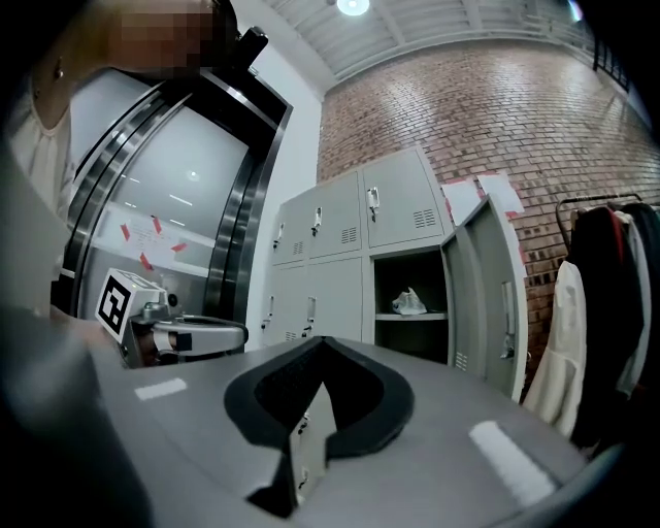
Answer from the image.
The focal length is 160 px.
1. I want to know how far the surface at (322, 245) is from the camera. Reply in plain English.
The surface at (322, 245) is at a depth of 70.3 cm.
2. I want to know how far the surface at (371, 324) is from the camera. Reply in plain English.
The surface at (371, 324) is at a depth of 49.2 cm.
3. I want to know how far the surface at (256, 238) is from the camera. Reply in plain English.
The surface at (256, 238) is at a depth of 85.7 cm.
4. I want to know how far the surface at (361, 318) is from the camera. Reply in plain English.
The surface at (361, 318) is at a depth of 51.6 cm.
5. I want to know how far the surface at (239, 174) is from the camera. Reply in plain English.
The surface at (239, 174) is at a depth of 100.5 cm.
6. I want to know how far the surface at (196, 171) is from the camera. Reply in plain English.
The surface at (196, 171) is at a depth of 76.0 cm.
